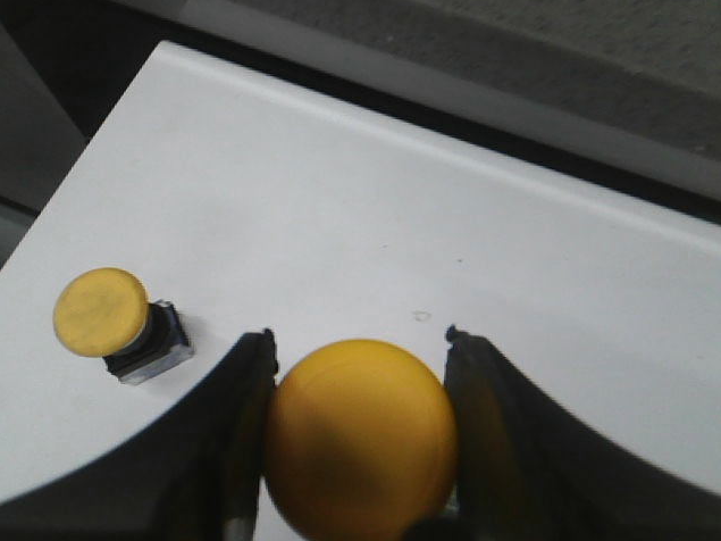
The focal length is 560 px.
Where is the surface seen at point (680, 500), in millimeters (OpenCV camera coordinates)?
(38, 27, 67)

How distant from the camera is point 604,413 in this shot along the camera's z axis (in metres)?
0.291

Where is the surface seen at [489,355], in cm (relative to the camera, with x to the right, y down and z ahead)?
(2.5, 1.6, 10.9)

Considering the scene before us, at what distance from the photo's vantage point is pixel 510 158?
0.343 metres

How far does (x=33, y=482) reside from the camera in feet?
0.906

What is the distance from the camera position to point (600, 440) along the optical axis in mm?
83

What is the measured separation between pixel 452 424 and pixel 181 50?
34.3 cm

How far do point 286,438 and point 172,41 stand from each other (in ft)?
1.164

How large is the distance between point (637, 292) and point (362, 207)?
162 mm

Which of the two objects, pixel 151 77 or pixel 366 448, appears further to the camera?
pixel 151 77

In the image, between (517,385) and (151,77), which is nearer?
(517,385)

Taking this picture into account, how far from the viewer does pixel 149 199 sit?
0.332 metres

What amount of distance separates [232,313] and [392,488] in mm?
220

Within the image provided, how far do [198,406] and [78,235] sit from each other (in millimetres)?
274

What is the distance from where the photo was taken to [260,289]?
313mm

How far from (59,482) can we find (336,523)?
4.9 cm

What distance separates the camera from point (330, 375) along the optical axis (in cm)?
10.9

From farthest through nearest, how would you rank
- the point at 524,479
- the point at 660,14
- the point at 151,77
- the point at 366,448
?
the point at 151,77
the point at 660,14
the point at 366,448
the point at 524,479

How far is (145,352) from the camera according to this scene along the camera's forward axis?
0.265 m

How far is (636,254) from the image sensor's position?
32.2 centimetres

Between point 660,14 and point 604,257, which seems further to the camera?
point 604,257

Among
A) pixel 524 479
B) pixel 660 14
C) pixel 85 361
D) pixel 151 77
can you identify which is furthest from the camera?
pixel 151 77

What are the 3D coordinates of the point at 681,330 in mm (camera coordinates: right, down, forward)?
(175, 32, 306)
